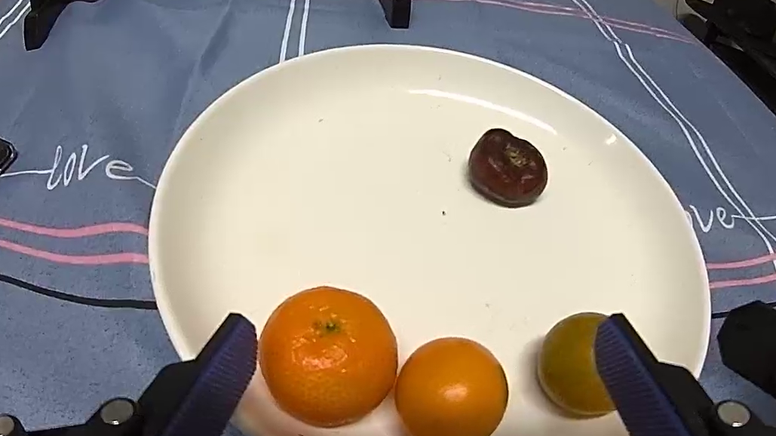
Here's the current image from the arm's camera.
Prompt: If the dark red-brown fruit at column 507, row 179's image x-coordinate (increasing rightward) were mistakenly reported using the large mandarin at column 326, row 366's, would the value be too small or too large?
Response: too small

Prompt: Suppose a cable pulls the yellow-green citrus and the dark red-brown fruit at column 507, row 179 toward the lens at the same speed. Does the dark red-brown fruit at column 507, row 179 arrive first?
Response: no

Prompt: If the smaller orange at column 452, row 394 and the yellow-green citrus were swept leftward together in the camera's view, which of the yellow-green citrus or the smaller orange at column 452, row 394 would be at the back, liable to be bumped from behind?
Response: the yellow-green citrus

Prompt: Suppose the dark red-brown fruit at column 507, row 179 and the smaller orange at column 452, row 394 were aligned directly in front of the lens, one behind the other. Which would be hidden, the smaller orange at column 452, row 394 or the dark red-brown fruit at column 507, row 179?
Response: the dark red-brown fruit

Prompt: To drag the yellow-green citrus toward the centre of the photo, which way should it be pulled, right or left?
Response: left

